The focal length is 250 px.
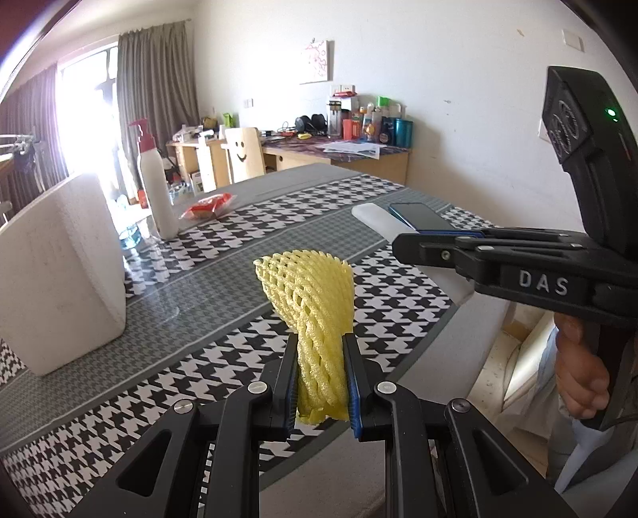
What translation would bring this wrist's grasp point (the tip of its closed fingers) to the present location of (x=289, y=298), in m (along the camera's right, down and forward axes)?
(-0.017, -0.023, 0.004)

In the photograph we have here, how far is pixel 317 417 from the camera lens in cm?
8.7

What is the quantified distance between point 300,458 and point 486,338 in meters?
0.194

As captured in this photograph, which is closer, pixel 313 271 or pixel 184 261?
pixel 313 271

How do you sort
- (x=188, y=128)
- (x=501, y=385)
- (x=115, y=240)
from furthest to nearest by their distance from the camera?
(x=188, y=128)
(x=501, y=385)
(x=115, y=240)

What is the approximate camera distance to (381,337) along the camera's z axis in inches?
7.97

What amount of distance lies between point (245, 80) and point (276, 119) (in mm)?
682

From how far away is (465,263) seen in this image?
9.7 cm

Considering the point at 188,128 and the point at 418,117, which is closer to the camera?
the point at 418,117

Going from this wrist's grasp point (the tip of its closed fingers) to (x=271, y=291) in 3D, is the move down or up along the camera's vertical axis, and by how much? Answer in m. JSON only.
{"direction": "up", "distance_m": 0.027}

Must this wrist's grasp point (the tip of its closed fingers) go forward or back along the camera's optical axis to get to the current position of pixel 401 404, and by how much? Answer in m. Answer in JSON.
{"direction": "back", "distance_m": 0.060}

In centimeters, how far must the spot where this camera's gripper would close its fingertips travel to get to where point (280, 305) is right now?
3.0

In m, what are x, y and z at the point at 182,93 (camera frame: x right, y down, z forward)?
(-1.983, -2.652, 2.354)

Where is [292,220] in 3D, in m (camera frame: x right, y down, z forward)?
(-0.044, -0.088, 0.371)

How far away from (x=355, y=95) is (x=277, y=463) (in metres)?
1.506

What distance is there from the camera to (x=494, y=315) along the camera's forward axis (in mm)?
215

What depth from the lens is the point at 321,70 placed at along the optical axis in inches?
44.36

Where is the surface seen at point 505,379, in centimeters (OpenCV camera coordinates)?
(91.0, 50.1, 87.5)

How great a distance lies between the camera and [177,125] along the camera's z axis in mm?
2589

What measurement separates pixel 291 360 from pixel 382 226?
0.119m

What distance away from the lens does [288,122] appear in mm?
1575

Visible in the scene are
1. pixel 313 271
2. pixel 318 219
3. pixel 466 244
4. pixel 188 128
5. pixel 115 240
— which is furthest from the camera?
pixel 188 128

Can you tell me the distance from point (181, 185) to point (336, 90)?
1.863m

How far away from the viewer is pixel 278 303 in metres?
0.139

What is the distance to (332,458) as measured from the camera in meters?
0.125

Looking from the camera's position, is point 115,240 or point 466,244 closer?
point 466,244

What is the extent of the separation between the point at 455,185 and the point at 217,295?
1149 millimetres
